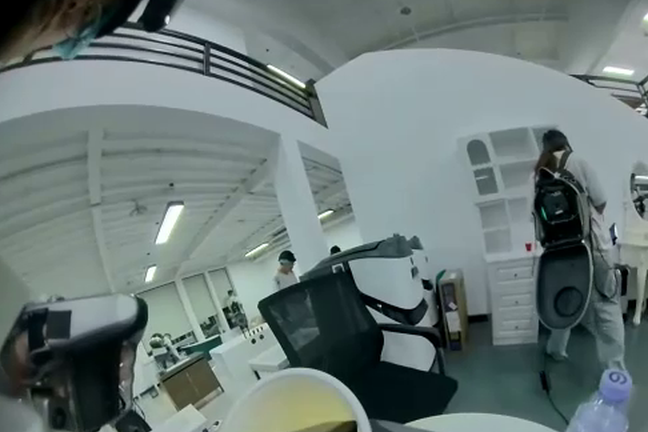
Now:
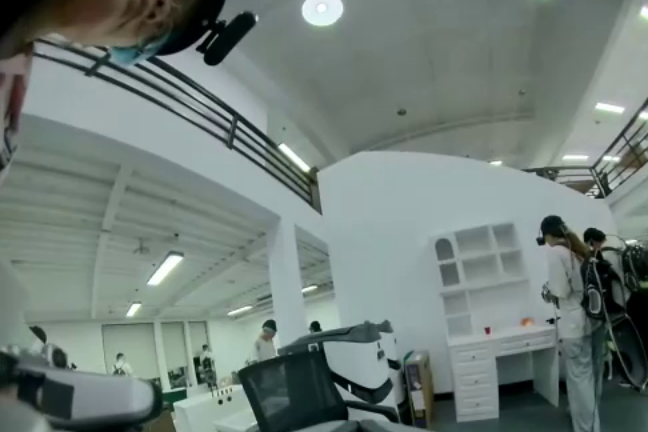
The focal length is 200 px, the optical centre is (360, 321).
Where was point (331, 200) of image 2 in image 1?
[335, 111]
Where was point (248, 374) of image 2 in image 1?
[270, 305]
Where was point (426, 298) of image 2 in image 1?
[458, 209]
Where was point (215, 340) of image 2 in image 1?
[238, 284]
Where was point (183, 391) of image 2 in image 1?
[217, 338]
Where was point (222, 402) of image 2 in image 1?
[254, 340]
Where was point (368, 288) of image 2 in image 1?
[391, 203]
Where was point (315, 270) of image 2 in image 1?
[328, 192]
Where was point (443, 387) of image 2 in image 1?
[478, 309]
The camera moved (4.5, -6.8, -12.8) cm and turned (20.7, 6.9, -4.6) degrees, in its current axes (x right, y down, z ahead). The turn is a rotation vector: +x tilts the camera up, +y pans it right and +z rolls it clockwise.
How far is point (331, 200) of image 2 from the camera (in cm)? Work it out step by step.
In image 1: (335, 111)
Lens distortion: too large to triangulate
Depth by eye: about 263.3 cm
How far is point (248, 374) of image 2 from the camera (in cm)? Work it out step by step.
In image 1: (270, 305)
Lens distortion: too large to triangulate
Depth by eye: about 83.3 cm
